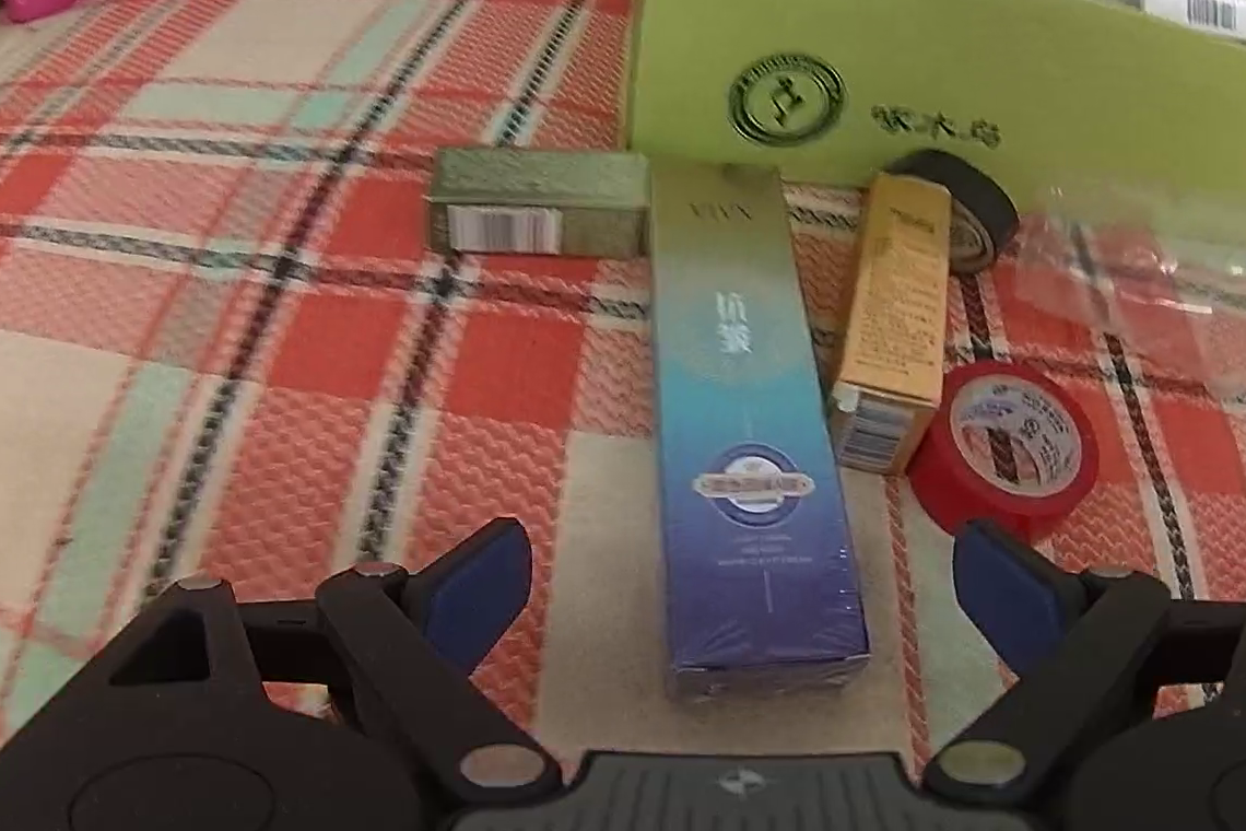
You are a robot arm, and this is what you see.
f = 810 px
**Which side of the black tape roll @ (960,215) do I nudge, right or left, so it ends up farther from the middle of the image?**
left

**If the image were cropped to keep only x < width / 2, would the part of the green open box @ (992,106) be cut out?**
yes

